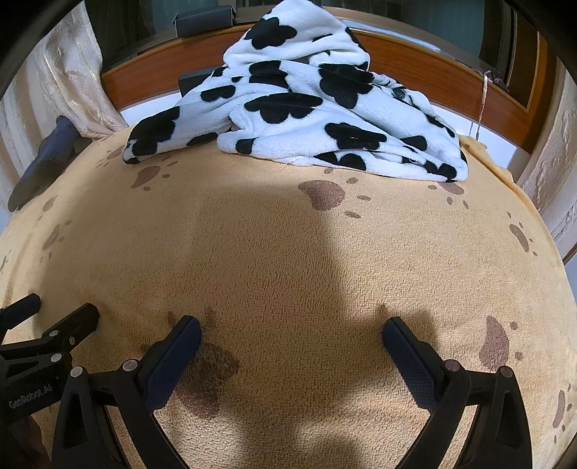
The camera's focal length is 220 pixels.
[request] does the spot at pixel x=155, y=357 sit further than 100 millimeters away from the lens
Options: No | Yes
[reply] No
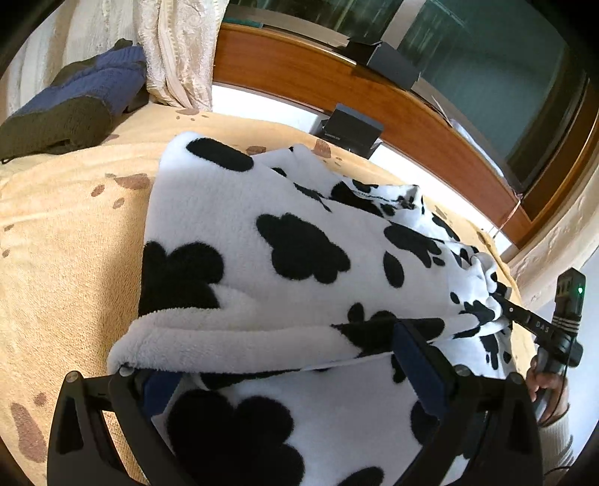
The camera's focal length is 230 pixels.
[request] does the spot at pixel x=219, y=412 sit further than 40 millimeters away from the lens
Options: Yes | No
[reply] Yes
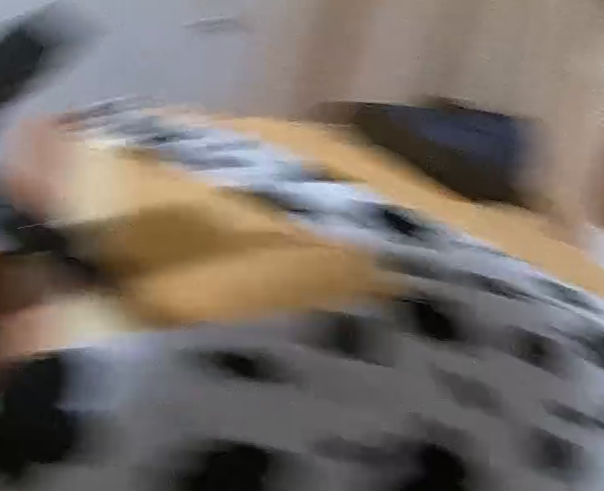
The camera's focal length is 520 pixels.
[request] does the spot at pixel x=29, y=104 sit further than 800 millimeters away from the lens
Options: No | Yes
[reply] Yes
